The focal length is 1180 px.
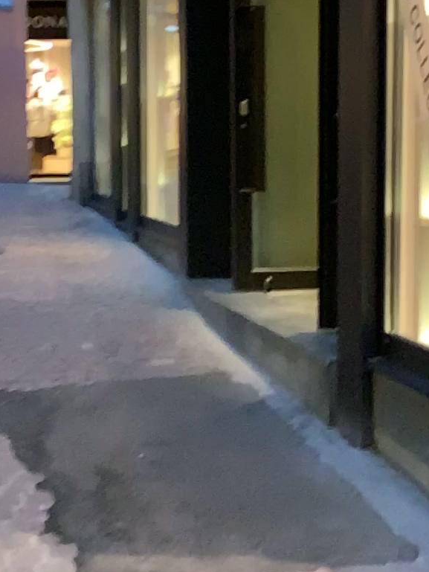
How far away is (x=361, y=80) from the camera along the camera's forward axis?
3.94 meters

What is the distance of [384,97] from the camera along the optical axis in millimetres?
3957

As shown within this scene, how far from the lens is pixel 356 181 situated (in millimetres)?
3986

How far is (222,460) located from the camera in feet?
12.6

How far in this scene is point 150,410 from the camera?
427 centimetres

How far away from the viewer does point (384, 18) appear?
389cm

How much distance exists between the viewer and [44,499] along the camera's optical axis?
3.51 metres

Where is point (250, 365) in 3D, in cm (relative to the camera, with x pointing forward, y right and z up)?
(471, 14, -31)

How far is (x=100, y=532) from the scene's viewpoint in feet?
10.7

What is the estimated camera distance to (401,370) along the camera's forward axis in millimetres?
3810
